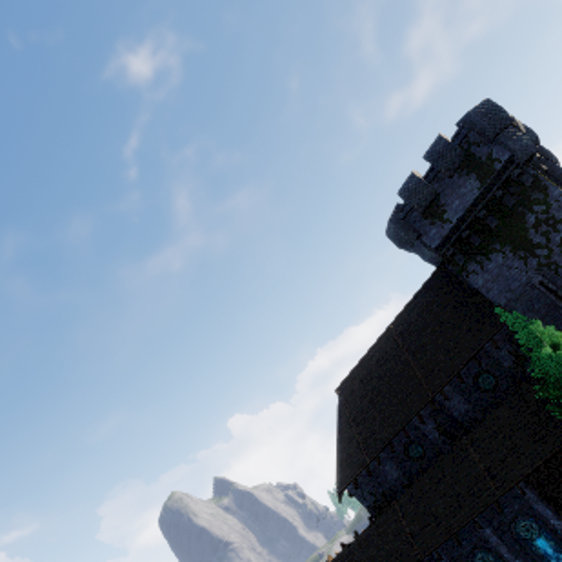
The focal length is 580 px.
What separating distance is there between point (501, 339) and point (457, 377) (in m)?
3.00

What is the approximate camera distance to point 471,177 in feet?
104

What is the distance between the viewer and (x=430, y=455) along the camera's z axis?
110 ft

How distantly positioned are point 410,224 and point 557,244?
7.35 m

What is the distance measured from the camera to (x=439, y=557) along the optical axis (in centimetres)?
2944

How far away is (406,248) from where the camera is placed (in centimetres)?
3405

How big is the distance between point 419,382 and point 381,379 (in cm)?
334

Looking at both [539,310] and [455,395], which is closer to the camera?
[539,310]

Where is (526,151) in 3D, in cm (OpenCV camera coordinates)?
(1168, -575, 3052)

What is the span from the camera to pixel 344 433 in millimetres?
38018

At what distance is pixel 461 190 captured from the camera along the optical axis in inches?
1261

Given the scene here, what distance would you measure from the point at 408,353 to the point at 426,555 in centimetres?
1181

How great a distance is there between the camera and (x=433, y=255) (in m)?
32.8

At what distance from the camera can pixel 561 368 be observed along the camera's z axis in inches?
927

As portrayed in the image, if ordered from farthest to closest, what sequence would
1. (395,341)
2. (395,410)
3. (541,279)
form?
(395,341) → (395,410) → (541,279)

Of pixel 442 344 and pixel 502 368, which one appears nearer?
pixel 502 368

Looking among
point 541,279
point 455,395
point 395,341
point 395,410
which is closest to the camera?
point 541,279

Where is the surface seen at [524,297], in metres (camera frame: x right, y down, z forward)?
(12.29, 1.18, 30.83)

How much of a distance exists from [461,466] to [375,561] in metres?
8.11

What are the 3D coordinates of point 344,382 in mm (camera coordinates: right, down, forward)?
(4353, 7317, 39902)

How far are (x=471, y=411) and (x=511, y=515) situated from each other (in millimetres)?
5958

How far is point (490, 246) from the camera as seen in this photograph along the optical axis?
31.8m

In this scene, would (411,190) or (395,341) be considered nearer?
(411,190)
